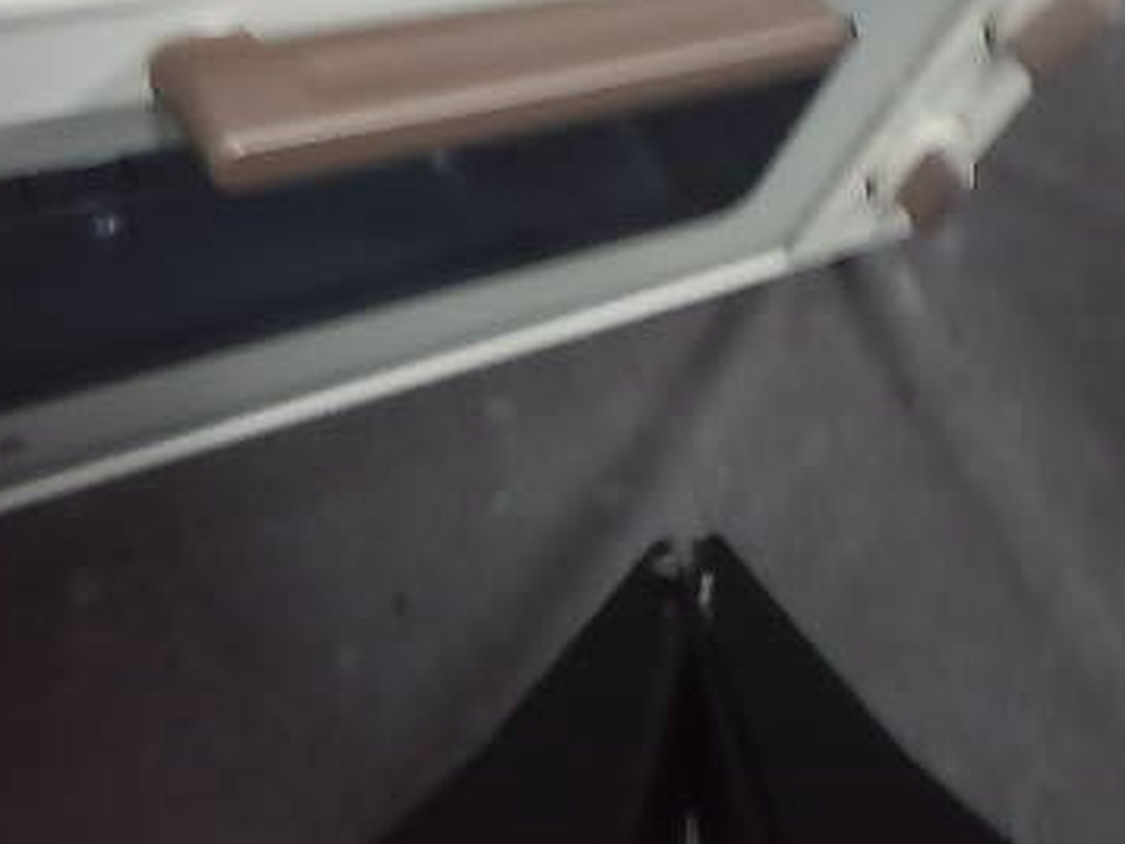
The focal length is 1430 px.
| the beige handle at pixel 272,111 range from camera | 23.6 centimetres. |
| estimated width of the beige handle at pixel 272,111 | 2.5 centimetres. |
